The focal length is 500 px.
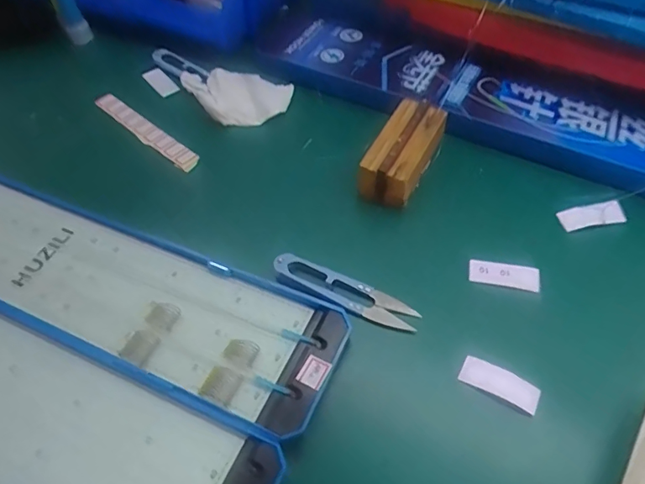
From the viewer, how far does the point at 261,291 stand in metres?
0.339

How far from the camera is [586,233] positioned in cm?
37.2

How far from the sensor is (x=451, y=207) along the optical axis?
0.392m

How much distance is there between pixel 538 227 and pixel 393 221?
0.356 ft

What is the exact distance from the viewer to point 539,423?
12.81 inches

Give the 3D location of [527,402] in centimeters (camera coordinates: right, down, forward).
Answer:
(11.9, 9.3, 29.3)

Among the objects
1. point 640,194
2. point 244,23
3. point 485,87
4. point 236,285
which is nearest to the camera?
point 236,285

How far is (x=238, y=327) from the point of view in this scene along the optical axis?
32.5 centimetres

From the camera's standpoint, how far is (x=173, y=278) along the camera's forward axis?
0.349m

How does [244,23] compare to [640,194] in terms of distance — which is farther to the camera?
[244,23]

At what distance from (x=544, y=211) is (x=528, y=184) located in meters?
0.025

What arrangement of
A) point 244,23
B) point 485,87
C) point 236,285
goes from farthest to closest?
point 244,23 > point 485,87 > point 236,285

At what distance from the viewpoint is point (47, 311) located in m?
0.340

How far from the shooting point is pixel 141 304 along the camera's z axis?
336 millimetres

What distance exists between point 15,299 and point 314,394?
222mm

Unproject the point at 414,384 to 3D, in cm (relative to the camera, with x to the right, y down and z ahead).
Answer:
(5.8, 9.0, 31.8)

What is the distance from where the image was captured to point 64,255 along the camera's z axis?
0.368 meters

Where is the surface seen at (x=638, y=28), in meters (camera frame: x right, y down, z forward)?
(0.224, -0.151, 0.357)

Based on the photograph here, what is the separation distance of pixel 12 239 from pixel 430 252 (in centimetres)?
32.0

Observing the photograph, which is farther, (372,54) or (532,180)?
(372,54)

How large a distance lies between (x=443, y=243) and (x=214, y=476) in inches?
9.03

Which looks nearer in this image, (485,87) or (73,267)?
(73,267)

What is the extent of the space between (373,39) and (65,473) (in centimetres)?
42.9
